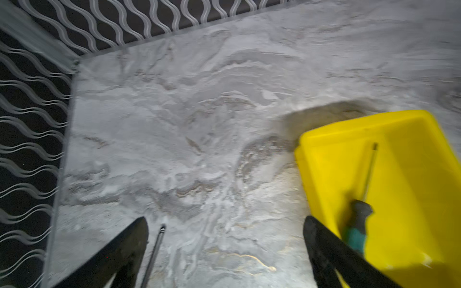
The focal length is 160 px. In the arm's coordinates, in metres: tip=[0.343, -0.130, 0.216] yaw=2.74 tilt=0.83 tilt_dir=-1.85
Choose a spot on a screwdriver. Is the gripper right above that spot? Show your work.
Screwdriver: at (362, 210)
Where the gripper would land: (241, 211)
Gap right in the picture ≈ 0.179 m
Gap up in the picture ≈ 0.002 m
Picture right, in the arm's axes = (cos(yaw), sin(yaw)) = (cos(2.74), sin(2.74)) = (-0.920, 0.391)
Picture up, in the arm's axes = (-sin(yaw), cos(yaw)) = (-0.391, -0.920)
Move = gap right × picture right + gap up × picture up = 0.179 × (-0.920, 0.391) + 0.002 × (-0.391, -0.920) = (-0.165, 0.068) m
New position = tip + move = (0.343, -0.130) + (-0.165, 0.068) = (0.178, -0.062) m
Distance to move = √((-0.165)² + 0.068²) = 0.178 m
Lined up (within 0.02 m)? 0.178 ≥ 0.02, so no
